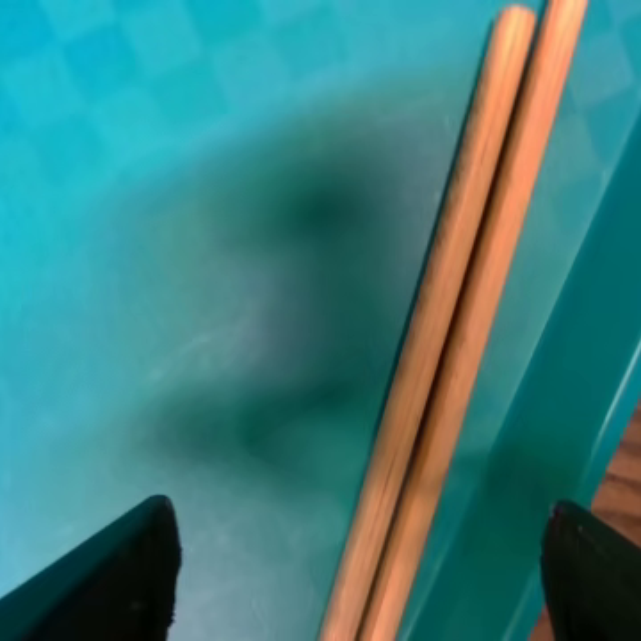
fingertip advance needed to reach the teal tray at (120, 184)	0.040 meters.
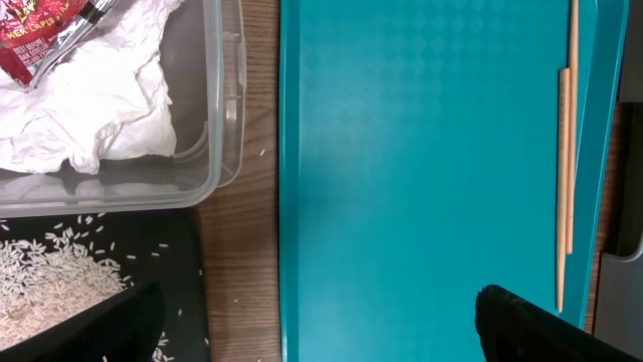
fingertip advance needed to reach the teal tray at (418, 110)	0.211 meters.
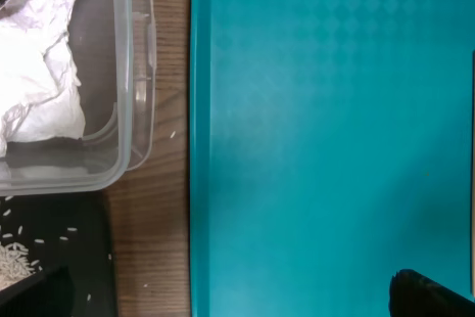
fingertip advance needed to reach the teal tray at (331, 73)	0.216 meters.
